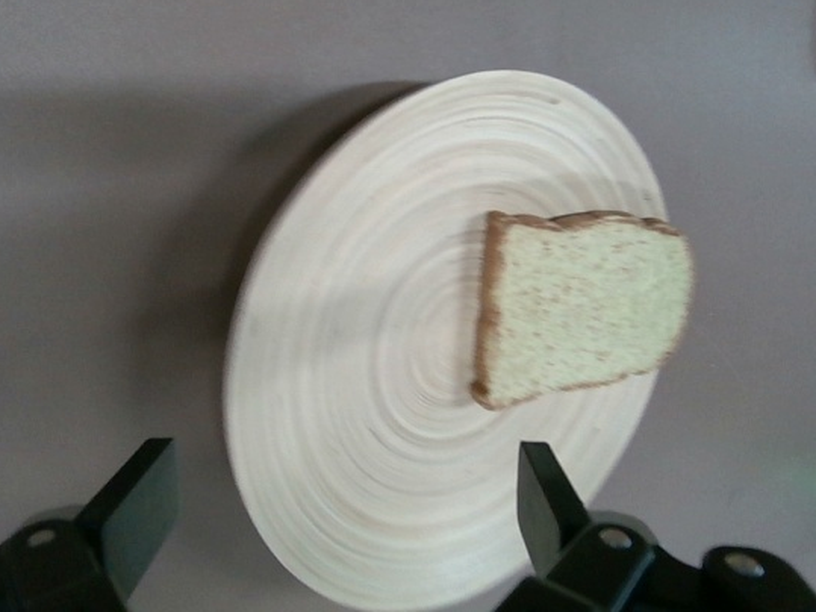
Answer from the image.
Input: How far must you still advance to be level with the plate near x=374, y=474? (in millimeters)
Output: 157 mm
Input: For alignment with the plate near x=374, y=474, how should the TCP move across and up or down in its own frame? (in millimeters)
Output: Right: 4 mm / down: 75 mm
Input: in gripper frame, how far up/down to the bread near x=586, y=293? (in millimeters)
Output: Up: 23 mm
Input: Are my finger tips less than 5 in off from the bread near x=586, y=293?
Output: No
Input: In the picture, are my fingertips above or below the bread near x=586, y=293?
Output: Below
